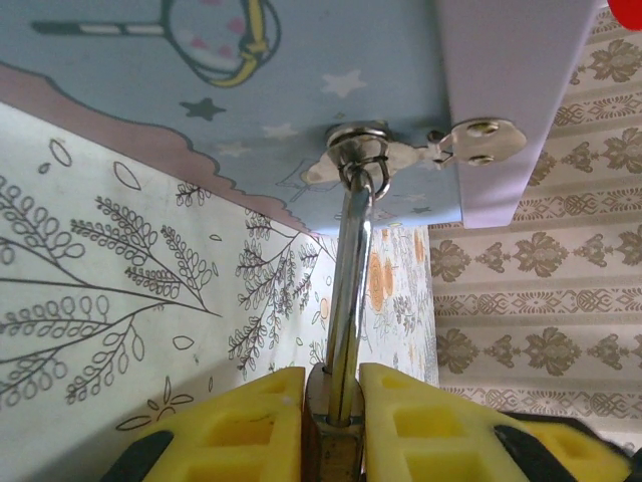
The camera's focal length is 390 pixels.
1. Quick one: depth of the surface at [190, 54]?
Approx. 4.7 centimeters.
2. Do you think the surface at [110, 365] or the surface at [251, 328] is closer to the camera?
The surface at [110, 365].
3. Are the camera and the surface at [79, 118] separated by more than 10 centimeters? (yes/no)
No.
